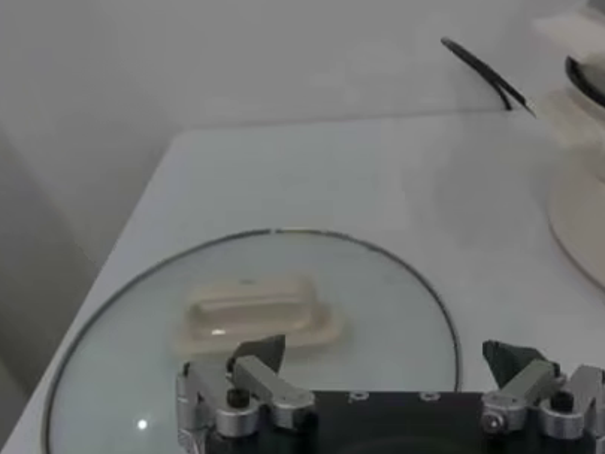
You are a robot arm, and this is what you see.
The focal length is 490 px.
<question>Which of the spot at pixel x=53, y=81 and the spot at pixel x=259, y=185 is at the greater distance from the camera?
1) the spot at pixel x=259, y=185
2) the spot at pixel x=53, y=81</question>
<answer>2</answer>
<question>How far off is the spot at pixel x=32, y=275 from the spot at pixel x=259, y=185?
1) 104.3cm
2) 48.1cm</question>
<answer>2</answer>
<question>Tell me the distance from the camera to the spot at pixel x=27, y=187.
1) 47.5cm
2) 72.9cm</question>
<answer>2</answer>
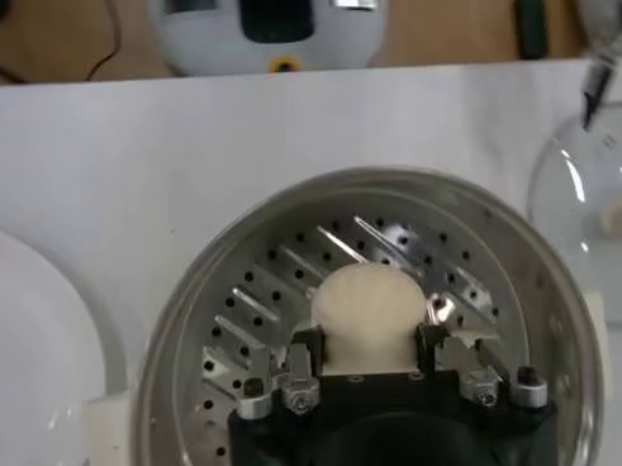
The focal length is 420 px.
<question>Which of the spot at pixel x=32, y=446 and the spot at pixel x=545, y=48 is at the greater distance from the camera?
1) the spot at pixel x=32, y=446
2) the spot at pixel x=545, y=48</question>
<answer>2</answer>
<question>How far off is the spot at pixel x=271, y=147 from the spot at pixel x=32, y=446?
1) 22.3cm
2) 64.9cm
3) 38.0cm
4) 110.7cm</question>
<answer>3</answer>
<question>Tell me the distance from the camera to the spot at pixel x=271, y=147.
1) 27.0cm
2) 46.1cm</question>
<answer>2</answer>
